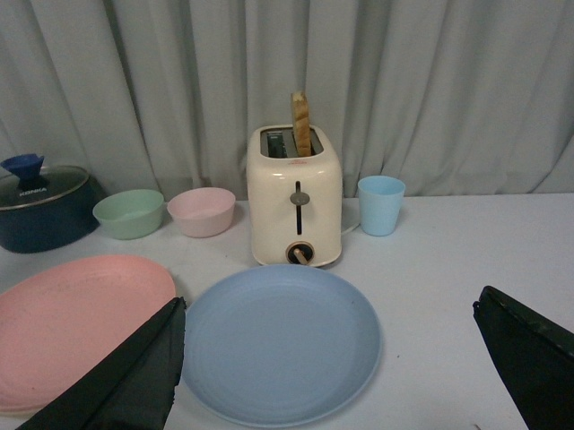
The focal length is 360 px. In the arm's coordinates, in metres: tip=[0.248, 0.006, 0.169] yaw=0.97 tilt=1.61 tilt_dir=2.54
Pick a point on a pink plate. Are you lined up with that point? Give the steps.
Pink plate: pixel (76, 322)
Where the gripper would land if lowered straight down: below the picture
Offset right in the picture ≈ -0.278 m
Offset up in the picture ≈ 0.251 m
Picture right, in the arm's axes = (cos(yaw), sin(yaw)) = (cos(0.97), sin(0.97)) = (0.565, 0.825)
Picture up, in the arm's axes = (-sin(yaw), cos(yaw)) = (-0.825, 0.565)
Move = offset right × picture right + offset up × picture up = -0.278 × (0.565, 0.825) + 0.251 × (-0.825, 0.565) = (-0.364, -0.088) m
Goal = tip + move = (0.248, 0.006) + (-0.364, -0.088) = (-0.116, -0.082) m
Length of the move = √((-0.364)² + (-0.088)²) = 0.374 m
Lined up (within 0.02 m)? 0.374 ≥ 0.02, so no
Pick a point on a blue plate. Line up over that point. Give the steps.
Blue plate: pixel (279, 345)
Where the gripper would land if lowered straight down: below the picture
Offset right in the picture ≈ -0.026 m
Offset up in the picture ≈ 0.213 m
Picture right, in the arm's axes = (cos(yaw), sin(yaw)) = (cos(0.97), sin(0.97)) = (0.565, 0.825)
Picture up, in the arm's axes = (-sin(yaw), cos(yaw)) = (-0.825, 0.565)
Move = offset right × picture right + offset up × picture up = -0.026 × (0.565, 0.825) + 0.213 × (-0.825, 0.565) = (-0.190, 0.099) m
Goal = tip + move = (0.248, 0.006) + (-0.190, 0.099) = (0.058, 0.105) m
Length of the move = √((-0.190)² + 0.099²) = 0.214 m
Lined up to begin with (within 0.02 m)? 0.214 ≥ 0.02, so no
